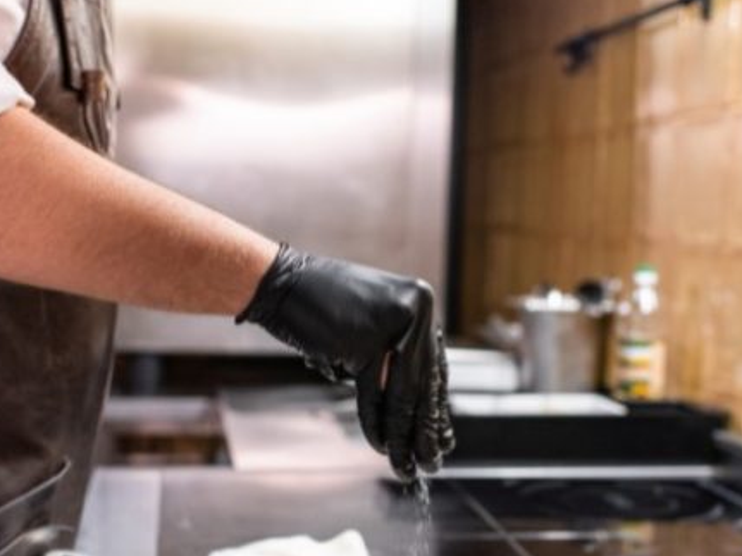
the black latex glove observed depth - 4.5 feet
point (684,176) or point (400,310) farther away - point (684,176)
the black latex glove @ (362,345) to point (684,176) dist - 3.3 feet
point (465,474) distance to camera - 6.9 feet
